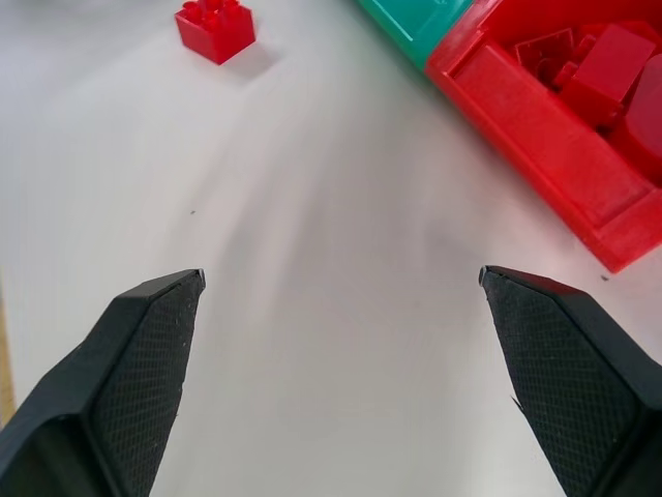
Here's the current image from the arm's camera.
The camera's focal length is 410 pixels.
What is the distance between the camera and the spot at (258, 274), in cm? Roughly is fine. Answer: 18
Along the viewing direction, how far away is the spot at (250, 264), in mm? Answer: 178
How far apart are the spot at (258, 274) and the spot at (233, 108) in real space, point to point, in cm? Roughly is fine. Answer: 10
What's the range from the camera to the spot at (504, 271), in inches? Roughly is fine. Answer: 4
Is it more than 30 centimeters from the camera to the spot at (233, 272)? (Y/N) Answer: N
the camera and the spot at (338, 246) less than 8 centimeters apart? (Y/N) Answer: N
